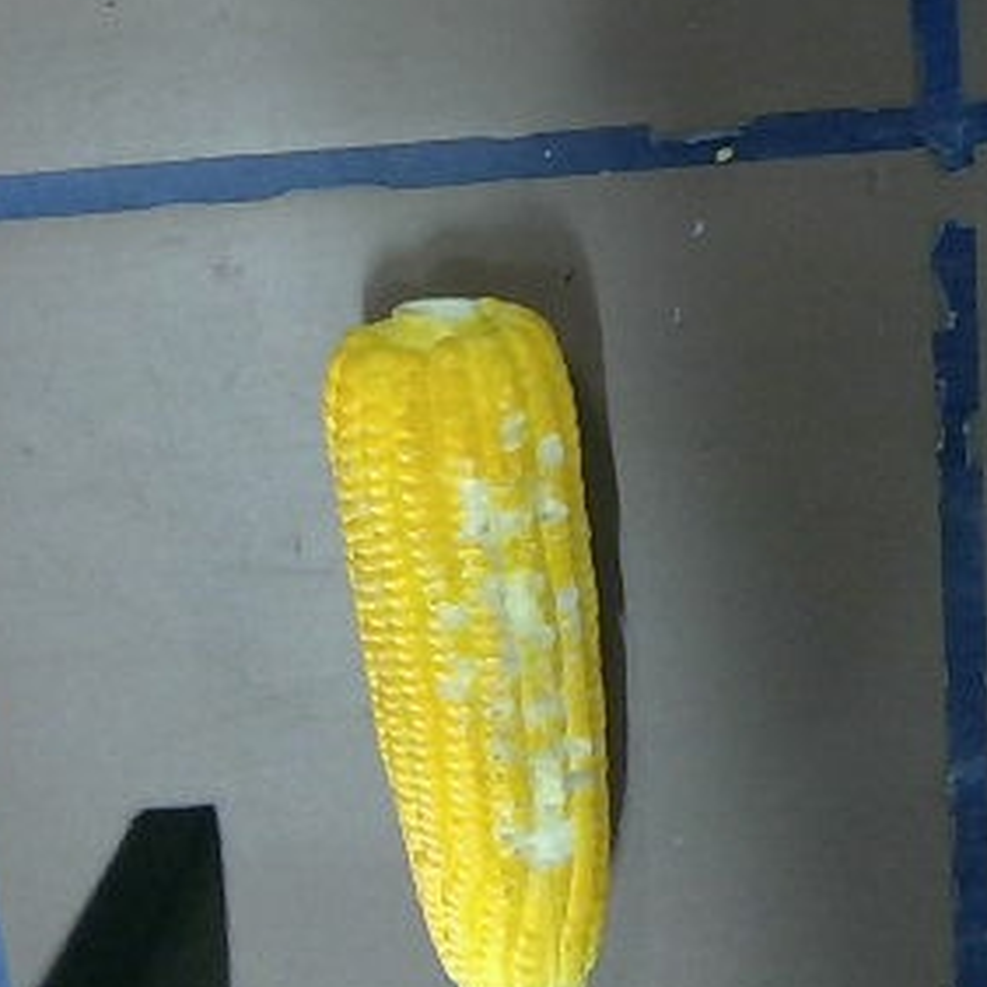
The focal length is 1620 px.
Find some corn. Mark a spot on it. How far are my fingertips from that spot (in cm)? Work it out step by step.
Where the fingertips would meet: pixel (705, 840), depth ≈ 16.0 cm
Corn: pixel (449, 411), depth ≈ 31.7 cm
Forward = object depth − fingertip depth = 31.7 − 16.0 = 15.7 cm
Right of the fingertips ≈ -3.8 cm
Down from the fingertips ≈ -2.8 cm
Total distance = √(forward² + right² + down²) = √(15.7² + (-3.8)² + (-2.8)²) = 16.4 cm
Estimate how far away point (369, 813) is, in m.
0.390
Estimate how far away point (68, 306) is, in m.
0.358
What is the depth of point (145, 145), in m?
0.349
